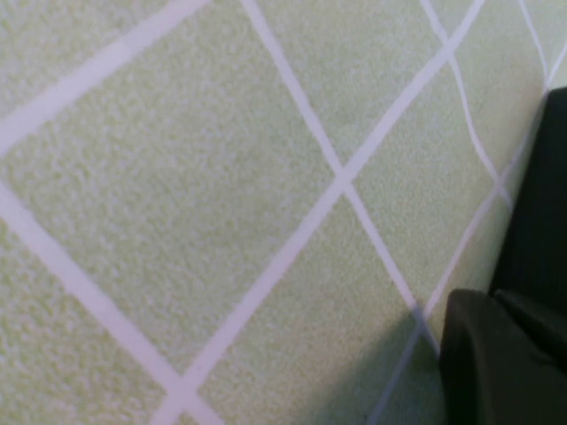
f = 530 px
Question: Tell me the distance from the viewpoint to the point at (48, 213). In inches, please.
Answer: That's 2.3 in.

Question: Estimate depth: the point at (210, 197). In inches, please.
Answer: Somewhere near 2.9 in.

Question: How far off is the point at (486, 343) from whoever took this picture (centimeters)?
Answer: 9.5 cm.

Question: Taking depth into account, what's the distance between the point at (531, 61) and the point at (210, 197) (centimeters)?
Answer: ~11.9 cm

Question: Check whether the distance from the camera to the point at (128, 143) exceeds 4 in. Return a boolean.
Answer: false

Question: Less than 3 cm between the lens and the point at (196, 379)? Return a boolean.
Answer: false

